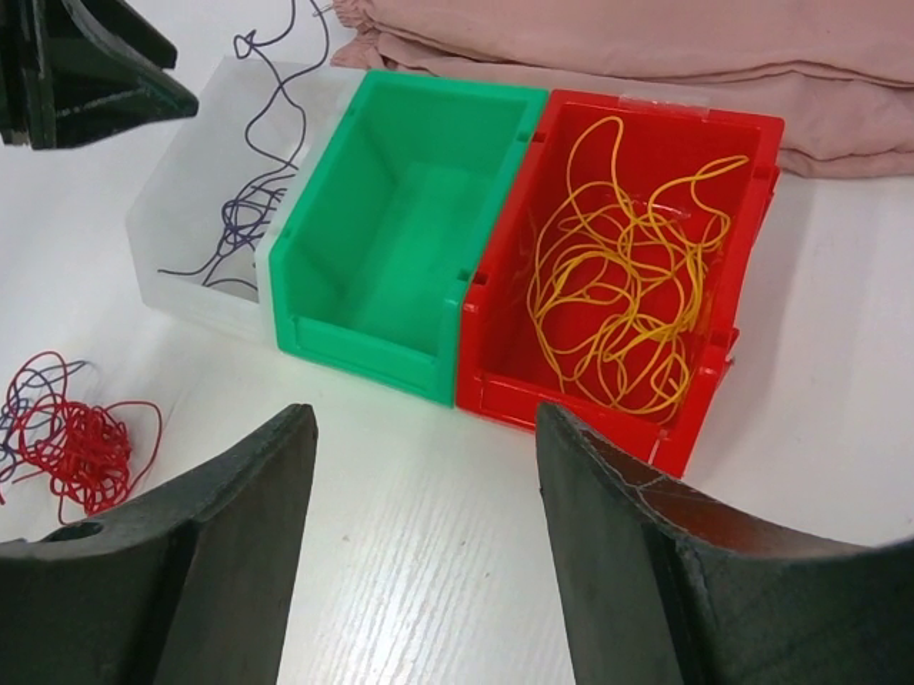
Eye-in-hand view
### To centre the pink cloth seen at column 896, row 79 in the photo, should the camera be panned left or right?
Right.

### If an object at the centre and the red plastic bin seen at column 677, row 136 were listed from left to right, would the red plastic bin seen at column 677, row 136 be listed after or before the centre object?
After.

